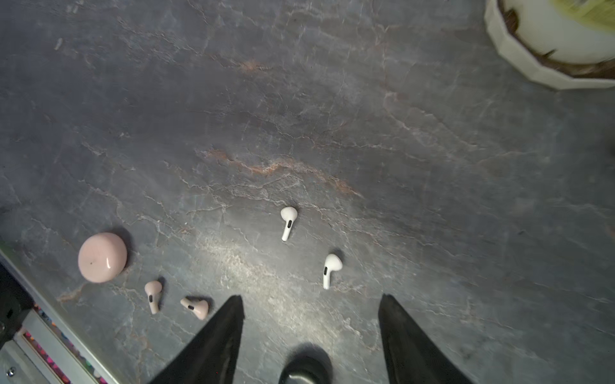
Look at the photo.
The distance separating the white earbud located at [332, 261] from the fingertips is 0.114 meters.
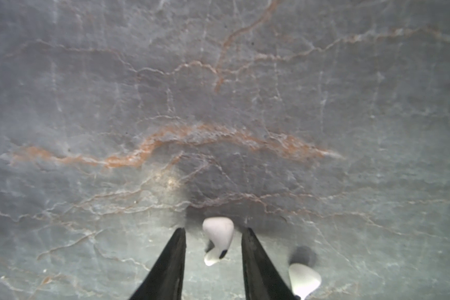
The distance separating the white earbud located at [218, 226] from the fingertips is 0.007 meters.
